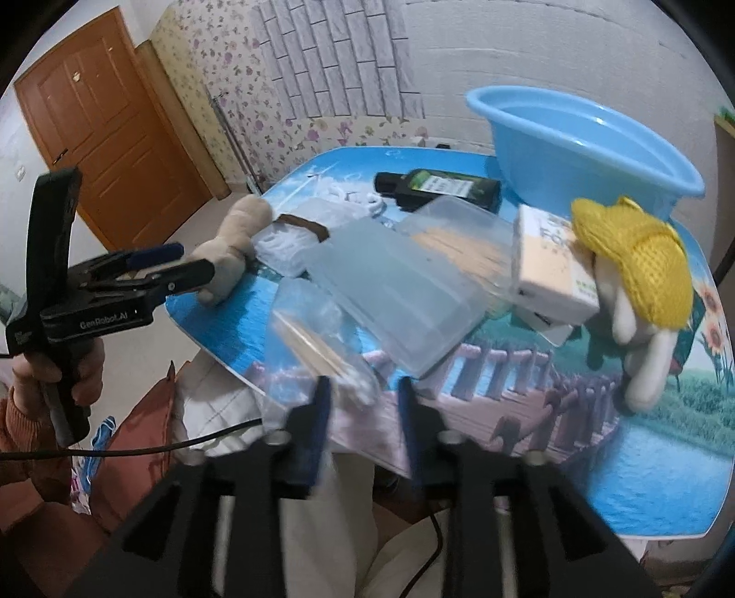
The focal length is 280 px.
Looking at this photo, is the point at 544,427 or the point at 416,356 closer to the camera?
the point at 544,427

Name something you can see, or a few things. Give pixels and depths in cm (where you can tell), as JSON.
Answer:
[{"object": "toy", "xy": [234, 235], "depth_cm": 28.1}, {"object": "small carton", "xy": [547, 258]}, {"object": "blue basin", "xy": [551, 170], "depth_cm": 19.7}, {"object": "door", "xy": [106, 138]}, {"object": "yellow-hatted plush", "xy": [639, 258]}]

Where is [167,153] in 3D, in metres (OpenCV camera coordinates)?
(-1.391, -1.106, 1.405)

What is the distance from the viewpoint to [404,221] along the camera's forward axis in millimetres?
264

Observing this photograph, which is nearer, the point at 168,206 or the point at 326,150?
the point at 326,150

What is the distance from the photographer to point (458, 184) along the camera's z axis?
26.6 cm

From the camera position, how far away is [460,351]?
17.6cm

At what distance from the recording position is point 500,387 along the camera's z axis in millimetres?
155

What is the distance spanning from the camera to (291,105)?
3.104 ft

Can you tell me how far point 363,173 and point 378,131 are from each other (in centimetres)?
71.8

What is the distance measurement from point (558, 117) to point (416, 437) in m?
0.448

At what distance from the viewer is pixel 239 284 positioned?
0.271 m

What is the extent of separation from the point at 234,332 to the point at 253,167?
1579mm

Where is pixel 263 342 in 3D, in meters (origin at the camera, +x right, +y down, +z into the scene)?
(-0.082, 0.026, 0.217)

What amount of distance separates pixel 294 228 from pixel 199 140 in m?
1.909

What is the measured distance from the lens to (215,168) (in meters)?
1.635

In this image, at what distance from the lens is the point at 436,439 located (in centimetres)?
7.7

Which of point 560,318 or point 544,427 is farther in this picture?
point 560,318
